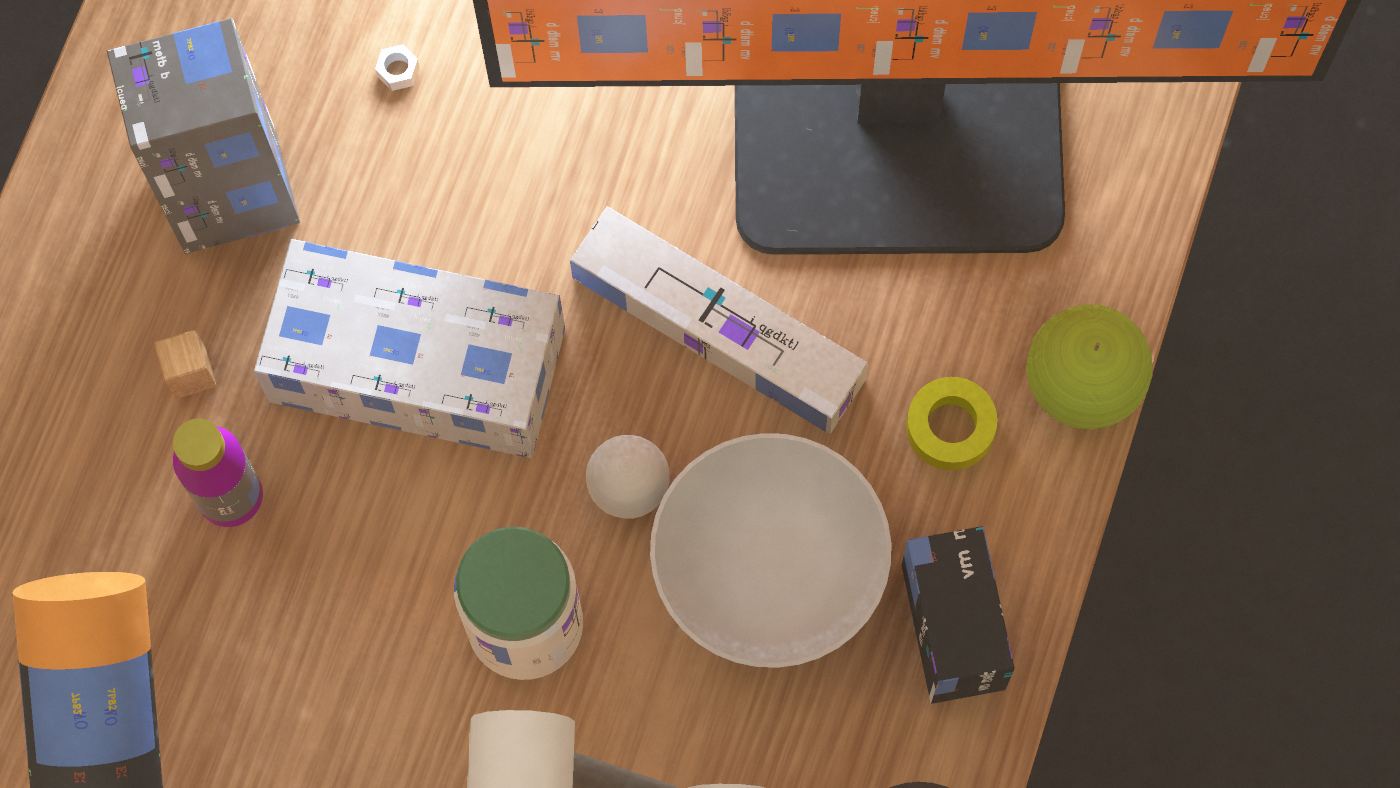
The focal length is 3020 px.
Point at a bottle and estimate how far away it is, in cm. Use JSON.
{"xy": [216, 473], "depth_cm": 186.9}
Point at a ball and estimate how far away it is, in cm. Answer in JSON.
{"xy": [627, 476], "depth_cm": 191.6}
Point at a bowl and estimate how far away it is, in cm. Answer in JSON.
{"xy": [770, 550], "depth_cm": 195.1}
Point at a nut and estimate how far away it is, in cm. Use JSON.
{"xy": [395, 56], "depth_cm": 205.2}
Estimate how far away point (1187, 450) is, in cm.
284.4
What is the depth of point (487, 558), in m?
1.832
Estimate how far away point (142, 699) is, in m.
1.750
